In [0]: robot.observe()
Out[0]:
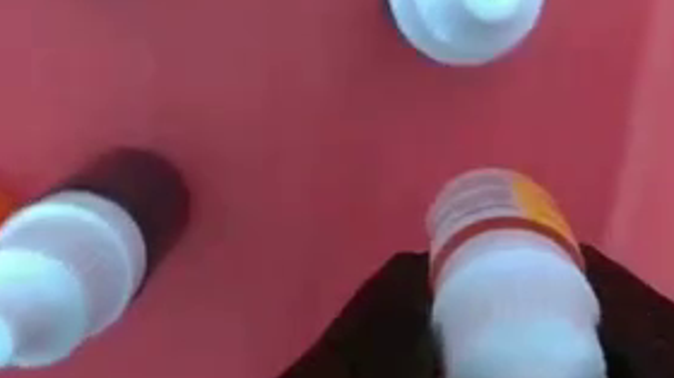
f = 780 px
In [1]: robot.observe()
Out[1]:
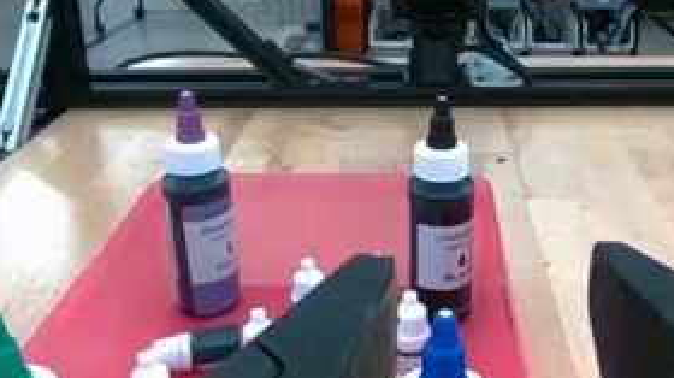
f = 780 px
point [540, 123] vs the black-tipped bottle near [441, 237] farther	point [540, 123]
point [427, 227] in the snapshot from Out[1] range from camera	0.398 m
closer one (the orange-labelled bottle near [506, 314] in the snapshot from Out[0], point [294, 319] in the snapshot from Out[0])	the orange-labelled bottle near [506, 314] in the snapshot from Out[0]
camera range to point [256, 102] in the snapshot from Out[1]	0.760 m
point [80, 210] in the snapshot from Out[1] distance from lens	0.568 m
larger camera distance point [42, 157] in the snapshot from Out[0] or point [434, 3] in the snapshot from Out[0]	point [42, 157] in the snapshot from Out[0]
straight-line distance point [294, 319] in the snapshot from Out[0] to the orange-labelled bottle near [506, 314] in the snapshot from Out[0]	0.057 m
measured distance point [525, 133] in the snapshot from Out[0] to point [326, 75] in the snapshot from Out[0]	0.031 m
